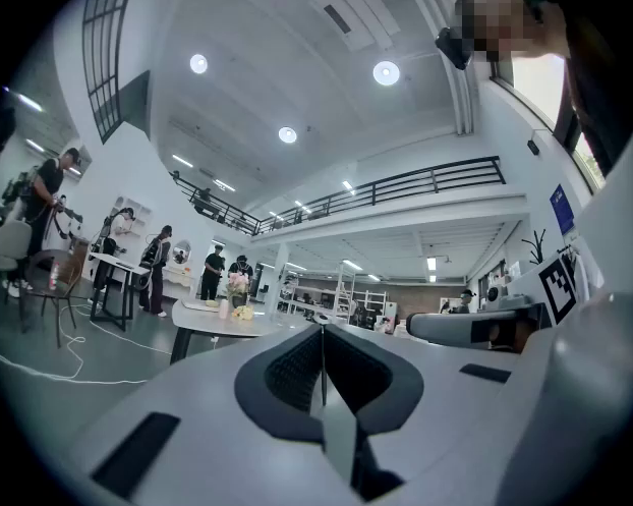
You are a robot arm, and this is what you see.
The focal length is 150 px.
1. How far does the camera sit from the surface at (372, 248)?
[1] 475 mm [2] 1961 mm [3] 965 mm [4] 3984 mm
4
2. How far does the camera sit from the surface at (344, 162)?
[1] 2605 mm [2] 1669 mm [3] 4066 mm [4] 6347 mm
3
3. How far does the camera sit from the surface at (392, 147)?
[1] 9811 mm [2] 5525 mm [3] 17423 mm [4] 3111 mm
4
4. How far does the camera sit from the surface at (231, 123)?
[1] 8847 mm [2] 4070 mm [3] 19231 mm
2
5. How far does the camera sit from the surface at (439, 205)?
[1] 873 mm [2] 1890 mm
2
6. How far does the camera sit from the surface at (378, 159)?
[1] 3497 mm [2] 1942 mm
1
